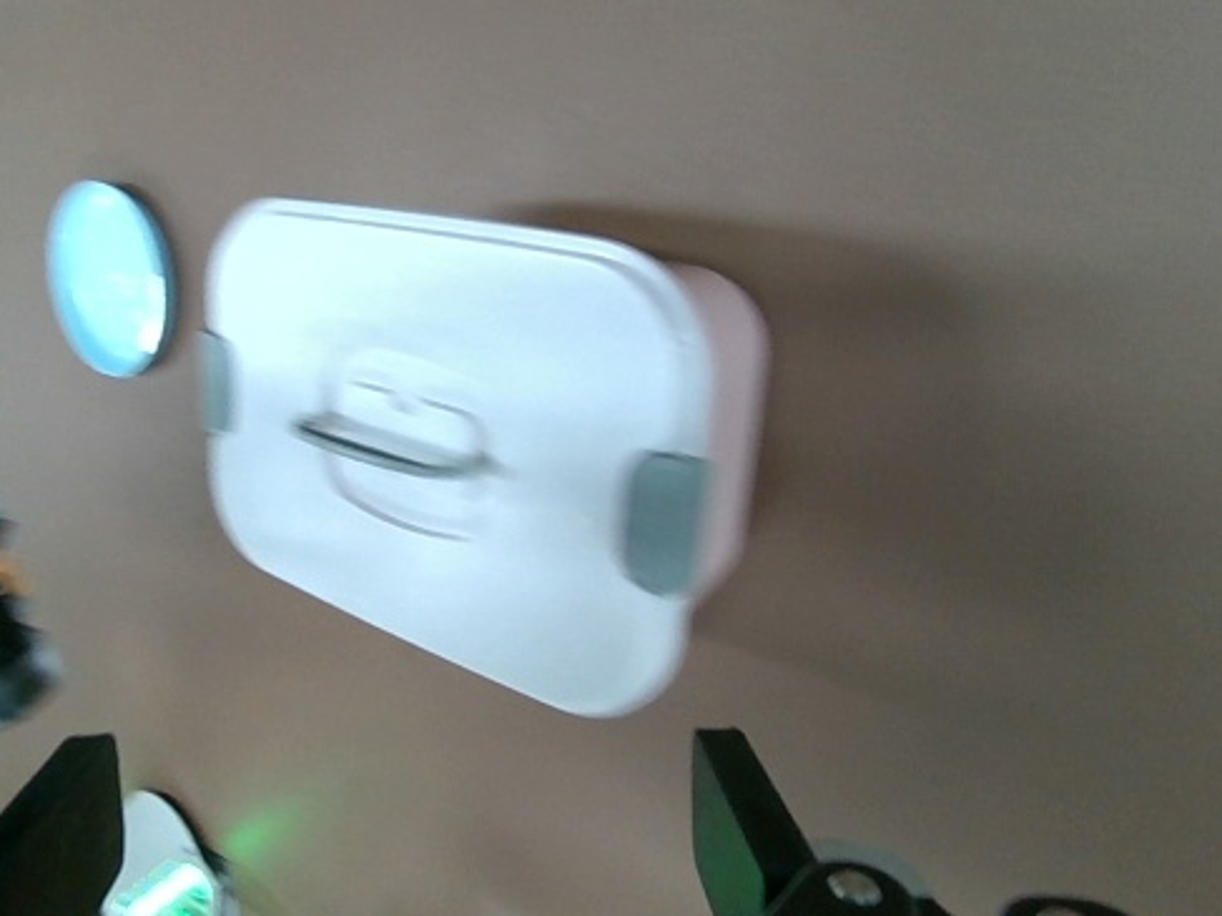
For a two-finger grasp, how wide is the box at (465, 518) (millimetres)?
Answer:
about 233 millimetres
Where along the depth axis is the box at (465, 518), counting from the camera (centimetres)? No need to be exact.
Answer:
about 50 centimetres
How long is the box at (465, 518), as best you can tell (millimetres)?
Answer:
about 335 millimetres
